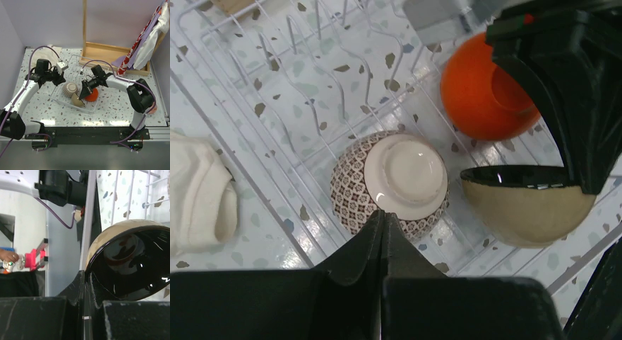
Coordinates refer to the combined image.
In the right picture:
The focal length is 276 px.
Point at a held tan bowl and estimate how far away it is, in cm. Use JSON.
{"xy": [523, 209], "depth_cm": 19.5}
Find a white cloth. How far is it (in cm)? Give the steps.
Pixel: (198, 198)
Endpoints: (203, 140), (203, 250)
Size in the image = 250 − 140 = 110 px
Real size ≈ 10.9 cm
Depth = focal length × real size / size in the image = 276 × 10.9 / 110 = 27.3 cm
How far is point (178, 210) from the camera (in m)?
0.26
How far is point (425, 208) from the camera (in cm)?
22.4
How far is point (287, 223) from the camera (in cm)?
30.0
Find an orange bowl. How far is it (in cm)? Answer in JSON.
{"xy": [484, 96], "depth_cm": 24.6}
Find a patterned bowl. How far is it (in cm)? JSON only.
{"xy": [382, 181], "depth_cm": 21.6}
